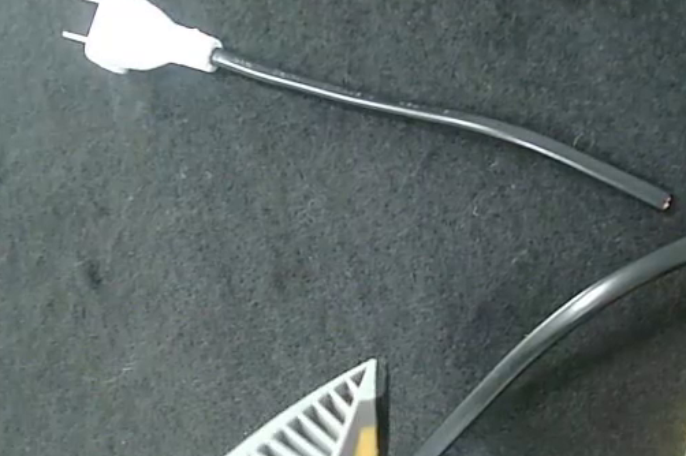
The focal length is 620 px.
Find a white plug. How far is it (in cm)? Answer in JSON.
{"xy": [133, 37], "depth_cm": 18.0}
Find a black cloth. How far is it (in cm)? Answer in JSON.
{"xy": [217, 239], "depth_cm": 17.5}
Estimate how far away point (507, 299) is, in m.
0.15
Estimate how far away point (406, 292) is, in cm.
15.5
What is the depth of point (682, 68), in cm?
14.0
